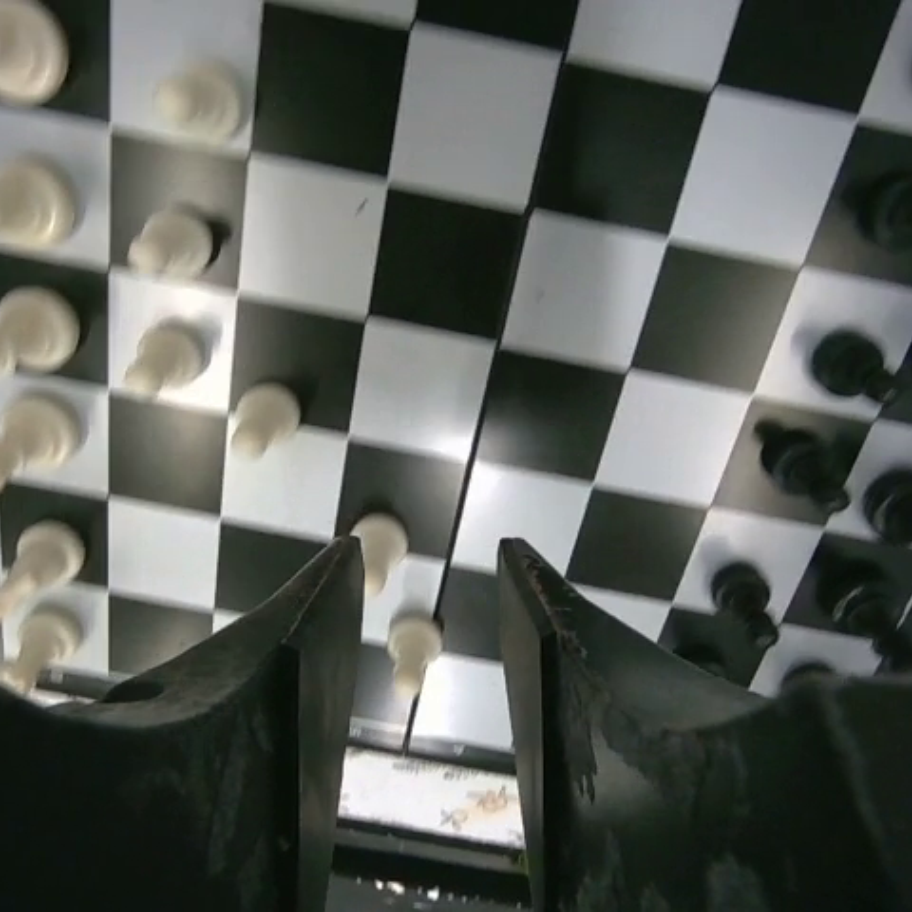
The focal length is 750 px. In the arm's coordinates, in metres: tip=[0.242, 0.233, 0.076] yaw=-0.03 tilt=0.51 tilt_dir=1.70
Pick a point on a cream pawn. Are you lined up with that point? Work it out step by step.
Cream pawn: at (415, 650)
Spot straight below the gripper: (442, 470)
Gap right in the image ≈ -0.007 m
Gap up in the image ≈ -0.052 m
Image right, in the arm's axes = (cos(yaw), sin(yaw)) = (cos(-0.03), sin(-0.03)) = (1.000, -0.030)
Image up, in the arm's axes = (-sin(yaw), cos(yaw)) = (0.030, 1.000)
Move = gap right × image right + gap up × image up = -0.007 × (1.000, -0.030) + (-0.052) × (0.030, 1.000) = (-0.009, -0.052) m
Target = tip + move = (0.242, 0.233) + (-0.009, -0.052) = (0.233, 0.181) m
Length of the move = √((-0.009)² + (-0.052)²) = 0.053 m
Lined up (within 0.02 m)? 0.053 ≥ 0.02, so no
